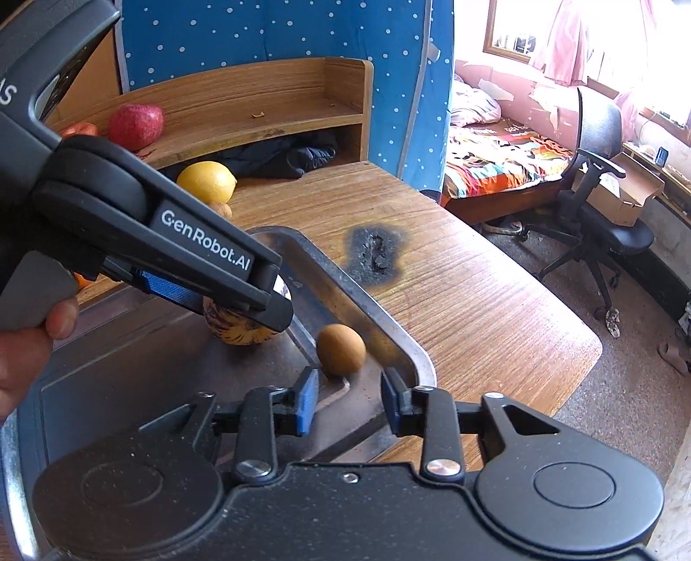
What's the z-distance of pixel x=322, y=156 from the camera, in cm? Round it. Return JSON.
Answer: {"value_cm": 37}
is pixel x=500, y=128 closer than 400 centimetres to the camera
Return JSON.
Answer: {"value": true}
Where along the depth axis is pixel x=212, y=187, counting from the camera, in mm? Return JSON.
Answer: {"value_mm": 277}
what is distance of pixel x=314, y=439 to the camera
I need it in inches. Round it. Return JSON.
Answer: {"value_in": 6}
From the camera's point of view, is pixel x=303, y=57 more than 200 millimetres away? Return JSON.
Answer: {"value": true}
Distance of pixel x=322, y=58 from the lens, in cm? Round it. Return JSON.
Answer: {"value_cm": 36}
